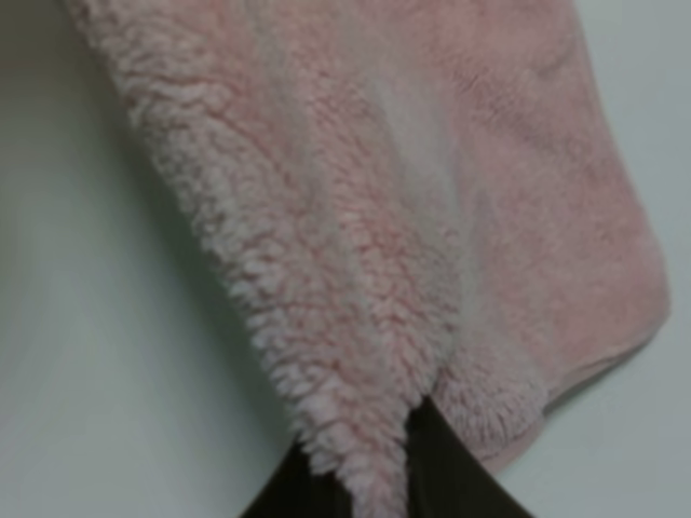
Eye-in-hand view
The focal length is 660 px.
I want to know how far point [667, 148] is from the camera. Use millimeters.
319

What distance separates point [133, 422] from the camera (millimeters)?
251

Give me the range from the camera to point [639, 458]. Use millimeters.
308

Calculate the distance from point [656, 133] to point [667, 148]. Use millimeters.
9

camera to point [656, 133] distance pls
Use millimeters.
318

